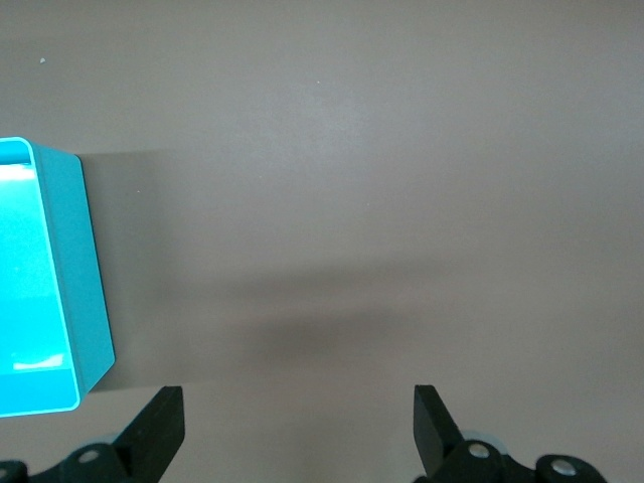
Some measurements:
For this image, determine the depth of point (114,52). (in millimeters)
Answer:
Roughly 501 millimeters.
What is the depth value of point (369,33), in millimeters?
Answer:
About 502 millimeters from the camera.
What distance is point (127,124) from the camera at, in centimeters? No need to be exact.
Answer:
Its depth is about 51 centimeters.
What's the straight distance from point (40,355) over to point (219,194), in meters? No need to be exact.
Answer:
Just about 0.35 meters.
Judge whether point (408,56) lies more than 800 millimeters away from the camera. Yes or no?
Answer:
no
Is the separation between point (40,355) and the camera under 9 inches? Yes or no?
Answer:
no
